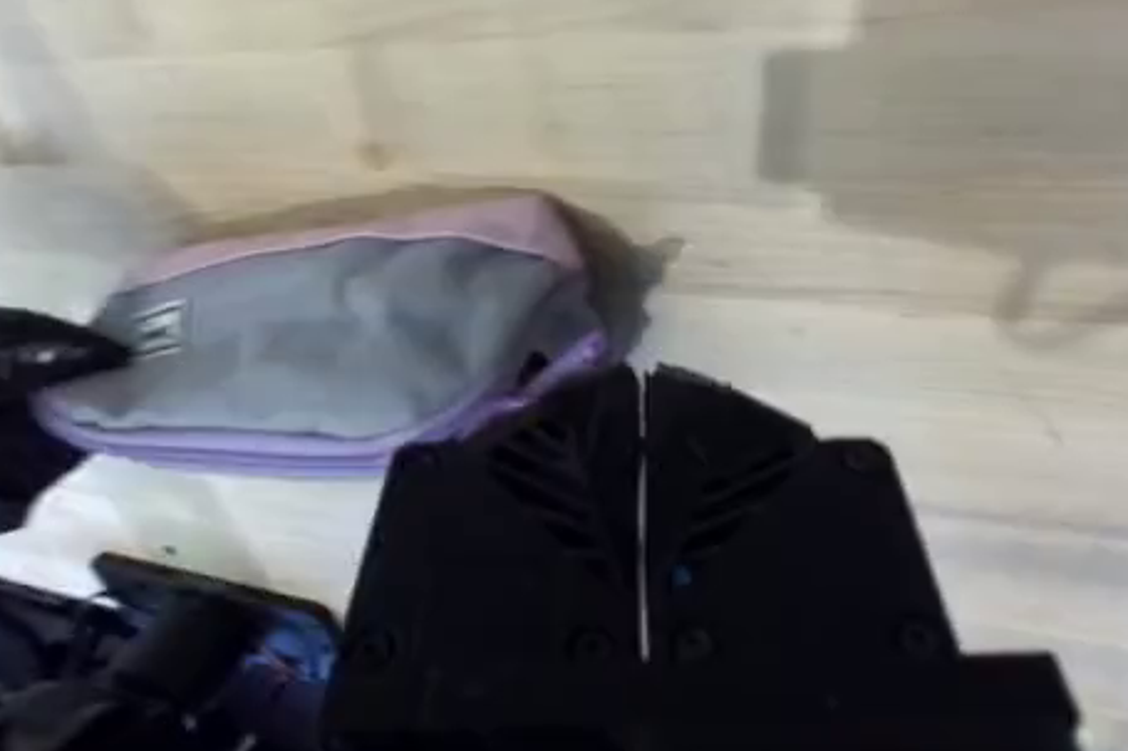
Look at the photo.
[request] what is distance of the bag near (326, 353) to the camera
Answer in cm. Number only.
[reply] 27.5
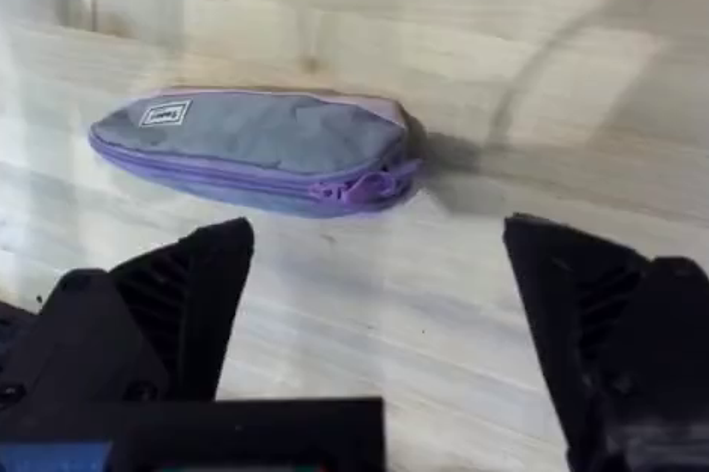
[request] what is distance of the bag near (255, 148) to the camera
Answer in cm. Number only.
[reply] 32.6
